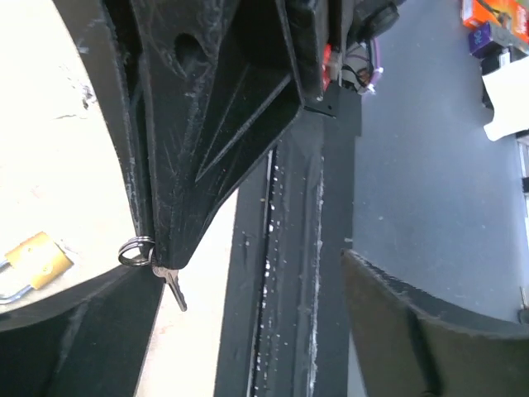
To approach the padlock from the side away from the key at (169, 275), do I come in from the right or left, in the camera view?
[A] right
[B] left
B
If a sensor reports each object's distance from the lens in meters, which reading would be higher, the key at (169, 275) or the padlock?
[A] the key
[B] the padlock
B
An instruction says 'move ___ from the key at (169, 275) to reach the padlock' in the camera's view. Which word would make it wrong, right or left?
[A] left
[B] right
B
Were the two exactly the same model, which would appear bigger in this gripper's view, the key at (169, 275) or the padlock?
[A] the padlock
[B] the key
B
